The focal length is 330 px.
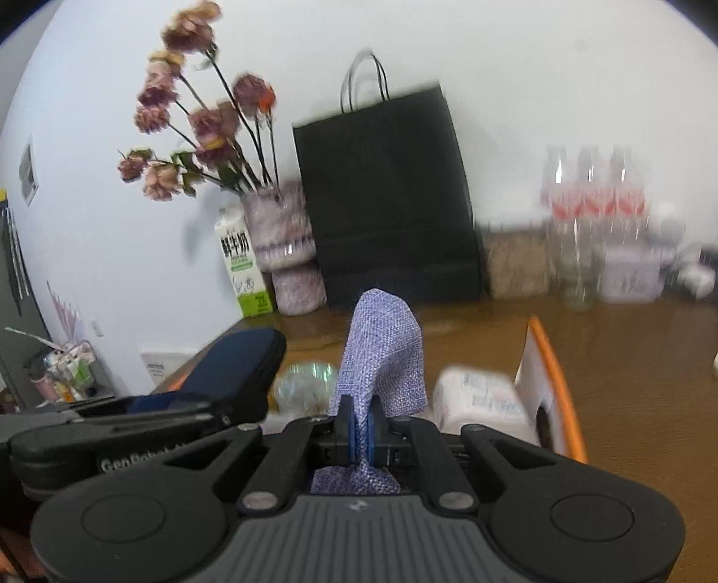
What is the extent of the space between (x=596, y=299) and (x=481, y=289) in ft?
0.593

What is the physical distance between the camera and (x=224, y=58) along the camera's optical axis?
517 millimetres

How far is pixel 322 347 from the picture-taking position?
330 mm

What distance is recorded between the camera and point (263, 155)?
517 millimetres

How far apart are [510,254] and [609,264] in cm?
15.1

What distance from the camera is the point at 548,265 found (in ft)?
1.396

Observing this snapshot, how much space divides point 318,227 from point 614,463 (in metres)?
0.504

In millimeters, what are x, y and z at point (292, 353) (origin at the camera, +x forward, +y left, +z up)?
(342, 70, -31)

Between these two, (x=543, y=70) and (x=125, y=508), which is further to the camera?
(x=543, y=70)

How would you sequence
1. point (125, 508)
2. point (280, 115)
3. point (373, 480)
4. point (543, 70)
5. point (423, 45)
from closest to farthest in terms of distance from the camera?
point (125, 508), point (373, 480), point (543, 70), point (423, 45), point (280, 115)

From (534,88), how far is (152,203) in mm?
963

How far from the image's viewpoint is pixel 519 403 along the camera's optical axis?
21.9 cm

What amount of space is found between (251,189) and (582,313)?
21.86 inches

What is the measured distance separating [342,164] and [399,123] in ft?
0.356

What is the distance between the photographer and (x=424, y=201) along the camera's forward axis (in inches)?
17.51

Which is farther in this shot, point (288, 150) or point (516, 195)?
point (288, 150)

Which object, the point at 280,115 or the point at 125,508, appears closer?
the point at 125,508

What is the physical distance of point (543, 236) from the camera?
1.341 ft

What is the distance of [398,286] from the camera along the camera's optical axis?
514mm

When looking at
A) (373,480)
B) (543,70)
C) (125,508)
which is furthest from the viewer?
(543,70)

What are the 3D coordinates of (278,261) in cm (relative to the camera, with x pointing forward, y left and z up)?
(56.1, 14.1, 10.8)

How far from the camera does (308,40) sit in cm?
45.8

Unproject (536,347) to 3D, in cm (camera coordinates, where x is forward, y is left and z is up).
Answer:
(23.1, -13.6, -1.8)
